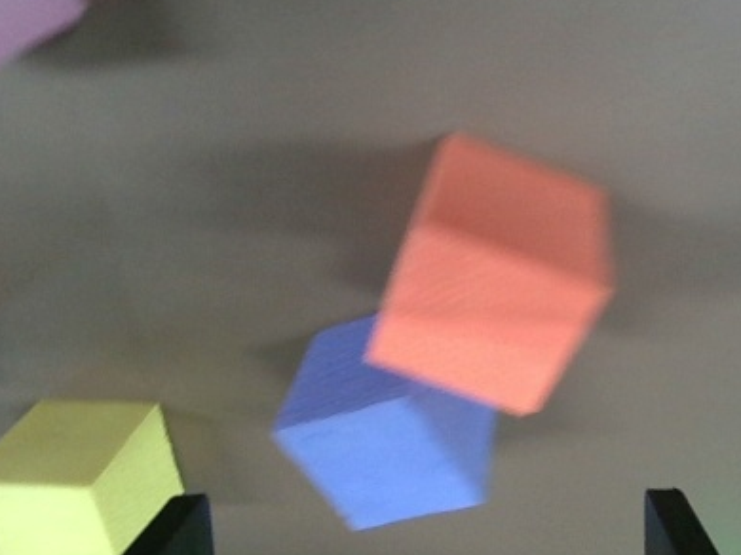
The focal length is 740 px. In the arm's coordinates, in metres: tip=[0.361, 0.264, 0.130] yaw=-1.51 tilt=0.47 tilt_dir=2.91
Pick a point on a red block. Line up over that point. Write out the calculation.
Red block: pixel (498, 287)
Where the gripper would land: (475, 298)
Offset right in the image: about 0.007 m
Offset up in the image: about 0.004 m
Image right, in the arm's axes = (cos(yaw), sin(yaw)) = (cos(-1.51), sin(-1.51)) = (0.061, -0.998)
Image up, in the arm's axes = (-sin(yaw), cos(yaw)) = (0.998, 0.061)
Move = offset right * image right + offset up * image up = 0.007 * (0.061, -0.998) + 0.004 * (0.998, 0.061) = (0.004, -0.007) m
Target = tip + move = (0.361, 0.264) + (0.004, -0.007) = (0.365, 0.257) m
Length of the move = sqrt(0.004^2 + (-0.007)^2) = 0.008 m
Lined up before the move (within 0.02 m)? 0.008 < 0.02, so yes
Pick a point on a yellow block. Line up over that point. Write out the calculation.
Yellow block: pixel (80, 476)
Where the gripper would land: (475, 298)
Offset right in the image: about -0.173 m
Offset up in the image: about -0.118 m
Image right, in the arm's axes = (cos(yaw), sin(yaw)) = (cos(-1.51), sin(-1.51)) = (0.061, -0.998)
Image up, in the arm's axes = (-sin(yaw), cos(yaw)) = (0.998, 0.061)
Move = offset right * image right + offset up * image up = -0.173 * (0.061, -0.998) + (-0.118) * (0.998, 0.061) = (-0.128, 0.165) m
Target = tip + move = (0.361, 0.264) + (-0.128, 0.165) = (0.233, 0.429) m
Length of the move = sqrt((-0.128)^2 + 0.165^2) = 0.209 m
Lined up before the move (within 0.02 m)? 0.209 >= 0.02, so no
